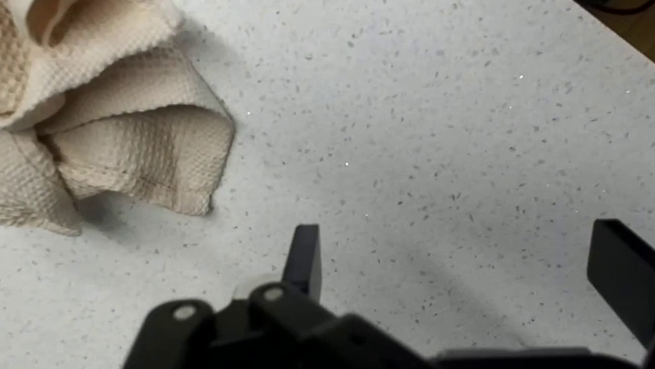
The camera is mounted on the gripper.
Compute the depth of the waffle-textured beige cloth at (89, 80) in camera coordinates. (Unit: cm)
Approx. 23.1 centimetres

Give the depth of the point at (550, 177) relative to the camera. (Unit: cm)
Approx. 26.9 centimetres

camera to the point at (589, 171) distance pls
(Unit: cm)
Approx. 26.4 centimetres

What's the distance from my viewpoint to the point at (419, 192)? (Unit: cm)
Approx. 28.4 centimetres

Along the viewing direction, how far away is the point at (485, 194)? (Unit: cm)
Approx. 27.8 centimetres

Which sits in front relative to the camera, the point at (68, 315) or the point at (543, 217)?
The point at (543, 217)

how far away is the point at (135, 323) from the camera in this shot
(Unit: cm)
Approx. 34.5 centimetres

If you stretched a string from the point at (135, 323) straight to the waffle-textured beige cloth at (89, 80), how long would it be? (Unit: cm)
Approx. 18.1 centimetres

